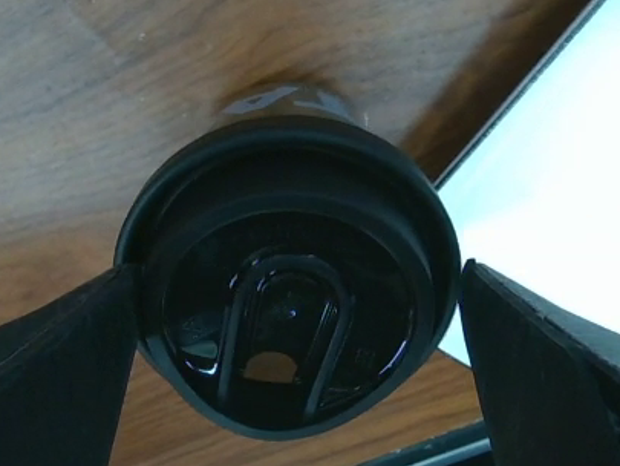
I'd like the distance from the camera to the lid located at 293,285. 0.142m
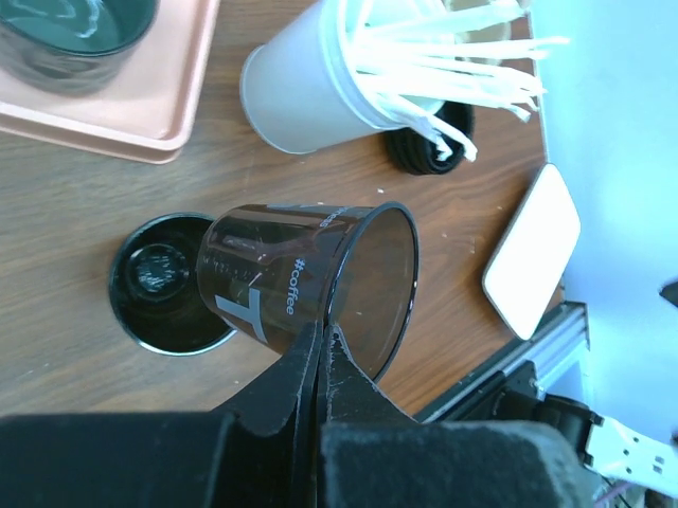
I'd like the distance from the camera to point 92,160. 0.305m
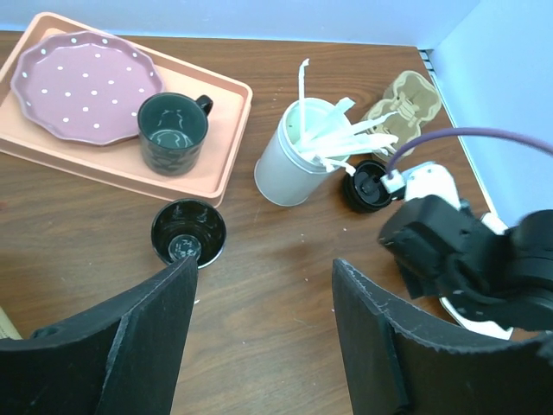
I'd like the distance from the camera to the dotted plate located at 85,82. 0.501m
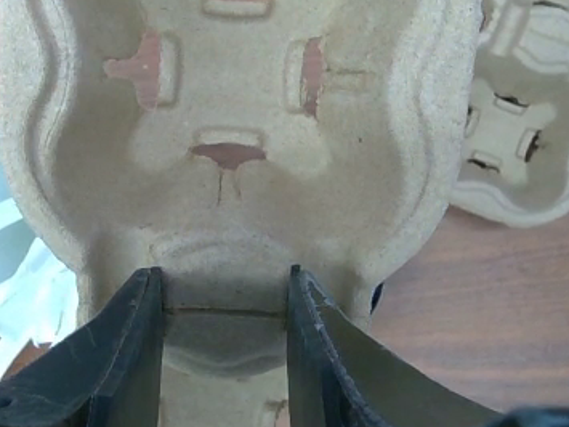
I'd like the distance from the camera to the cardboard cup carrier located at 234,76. 0.172m
